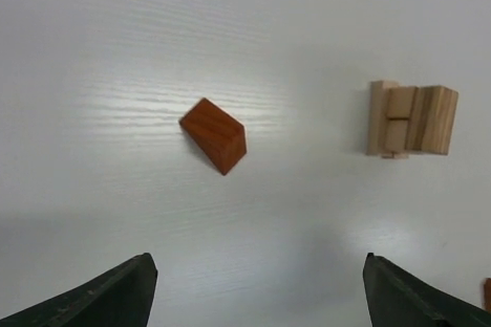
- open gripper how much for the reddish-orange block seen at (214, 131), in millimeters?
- 33 mm
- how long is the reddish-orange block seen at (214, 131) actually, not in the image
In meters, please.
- 0.05 m
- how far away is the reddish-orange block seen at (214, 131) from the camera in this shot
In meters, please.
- 0.31 m
